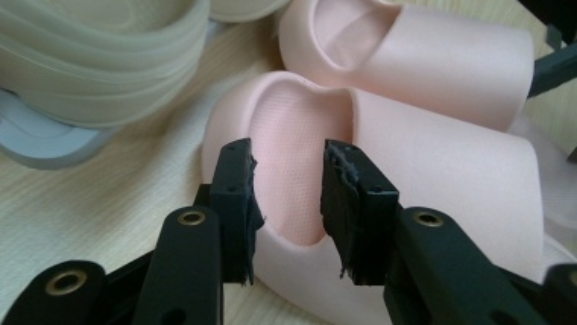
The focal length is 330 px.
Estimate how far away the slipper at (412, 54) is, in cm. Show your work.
Real span ≈ 13.6 cm
Edge pixels: (281, 19), (528, 86)
Span in pixels = √((528 - 281)² + (86 - 19)²) = 256 px
Depth = focal length · real span / span in pixels = 330 · 13.6 / 256 = 17.5 cm
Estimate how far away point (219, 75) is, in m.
0.197
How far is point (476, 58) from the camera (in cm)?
17.0
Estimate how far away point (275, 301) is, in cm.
15.5
